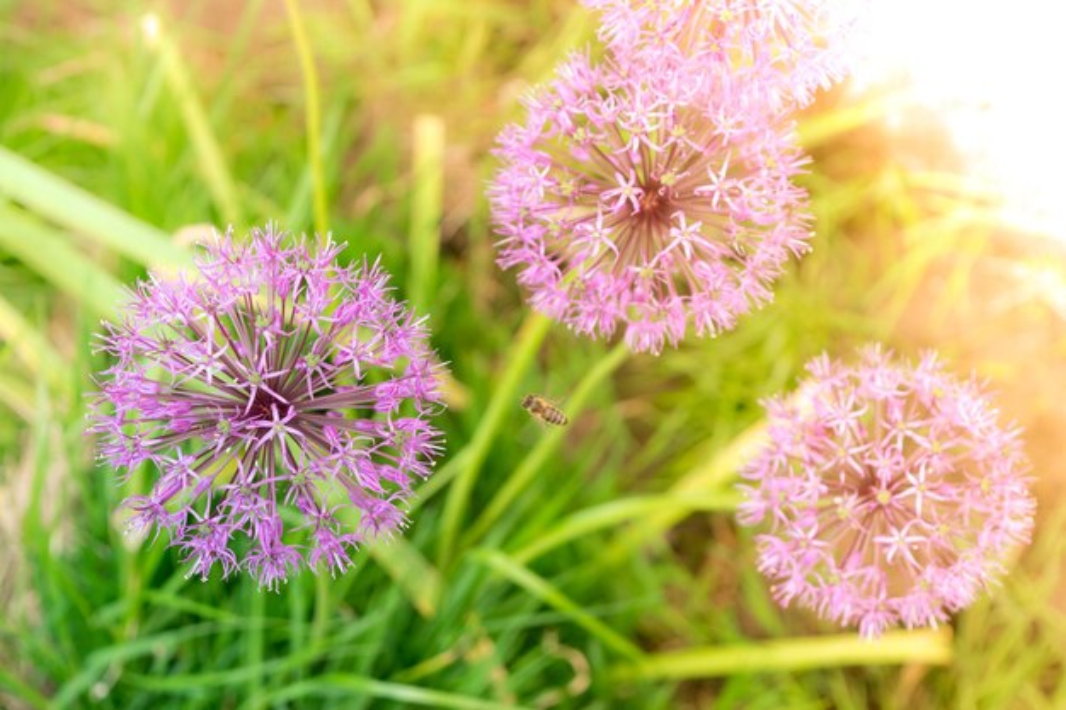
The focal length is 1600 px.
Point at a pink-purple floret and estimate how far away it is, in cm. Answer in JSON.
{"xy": [268, 407], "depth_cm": 43.2}
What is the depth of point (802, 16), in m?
0.456
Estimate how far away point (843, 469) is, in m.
0.495
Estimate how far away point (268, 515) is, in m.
0.427
